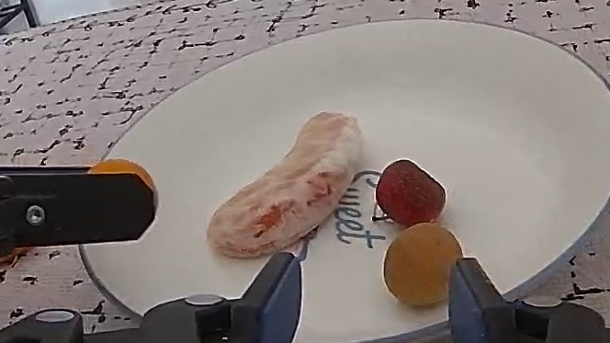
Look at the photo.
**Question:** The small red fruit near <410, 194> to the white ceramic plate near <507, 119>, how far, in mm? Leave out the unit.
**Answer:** 64

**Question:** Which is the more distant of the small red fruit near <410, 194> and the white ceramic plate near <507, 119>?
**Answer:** white ceramic plate

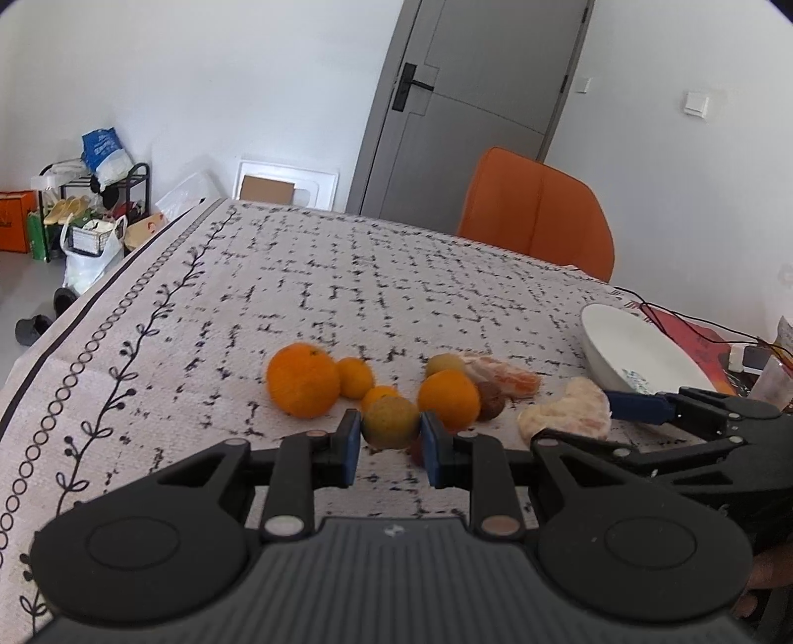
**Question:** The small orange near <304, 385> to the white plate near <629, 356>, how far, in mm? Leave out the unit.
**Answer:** 358

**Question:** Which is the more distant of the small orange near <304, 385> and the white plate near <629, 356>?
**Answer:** white plate

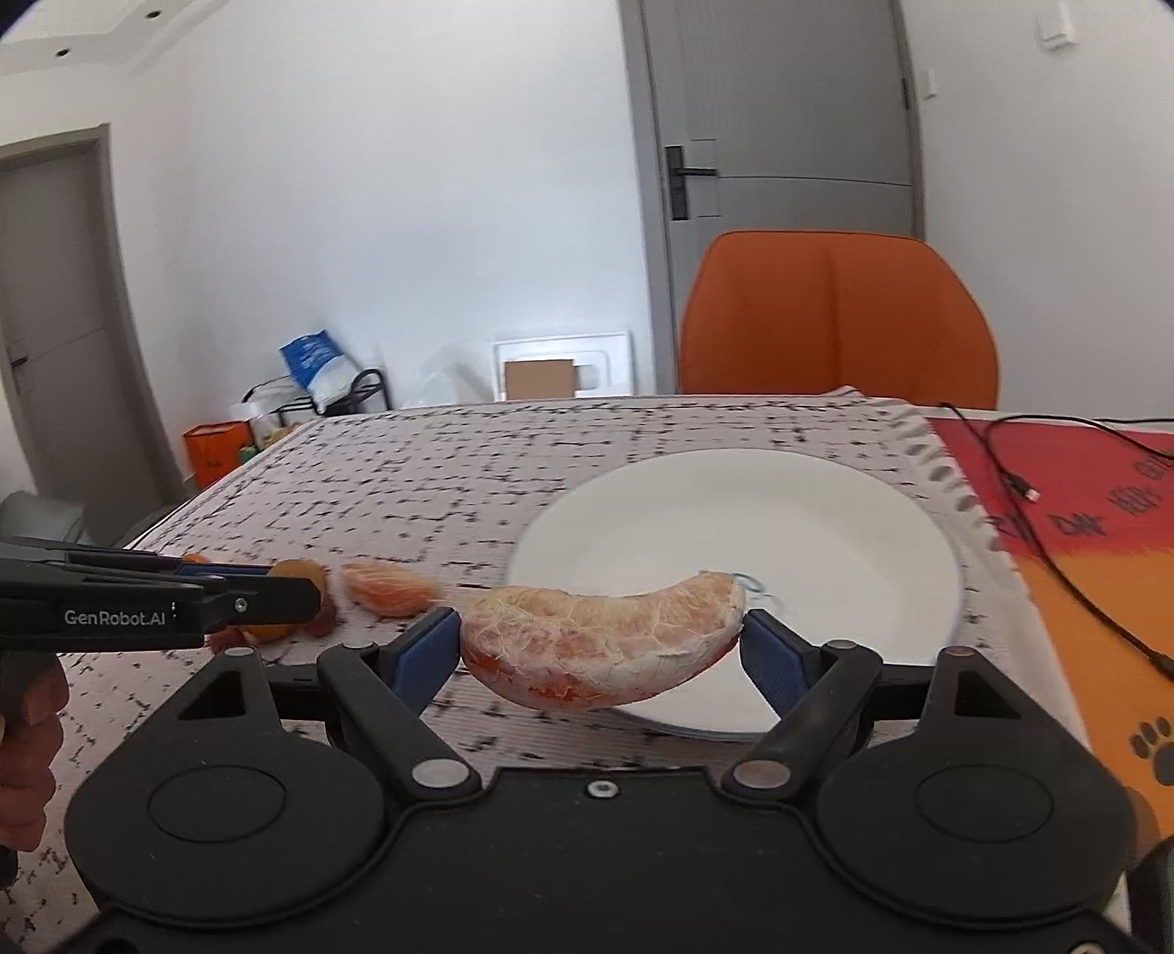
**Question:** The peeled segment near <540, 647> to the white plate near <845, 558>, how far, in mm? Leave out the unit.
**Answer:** 193

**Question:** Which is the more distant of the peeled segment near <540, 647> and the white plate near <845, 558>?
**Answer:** white plate

